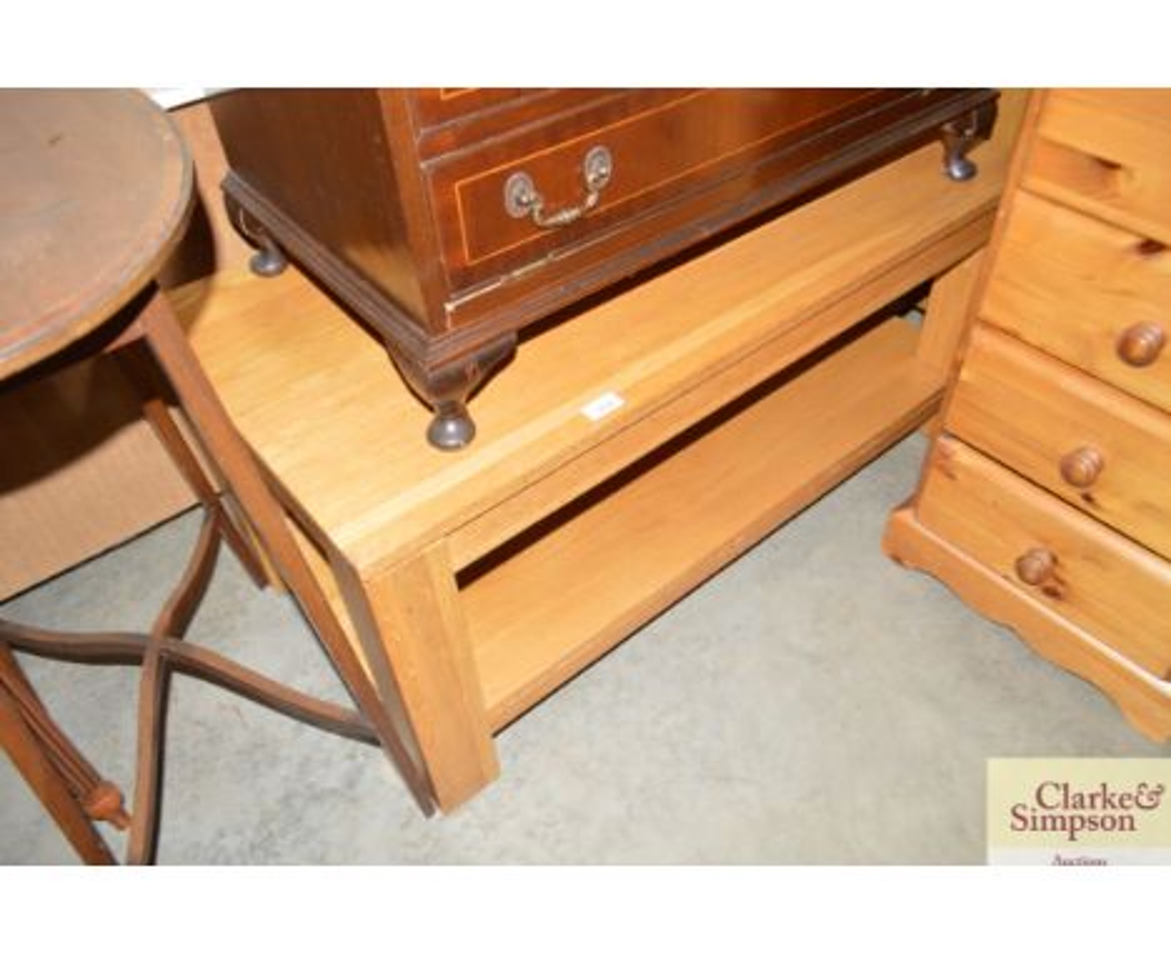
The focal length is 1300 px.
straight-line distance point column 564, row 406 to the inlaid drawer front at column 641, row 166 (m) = 0.25
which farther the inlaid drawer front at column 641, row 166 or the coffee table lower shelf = coffee table lower shelf
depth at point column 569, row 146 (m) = 1.22
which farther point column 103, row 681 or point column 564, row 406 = point column 103, row 681
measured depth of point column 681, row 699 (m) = 1.67
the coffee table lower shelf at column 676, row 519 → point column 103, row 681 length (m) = 0.80
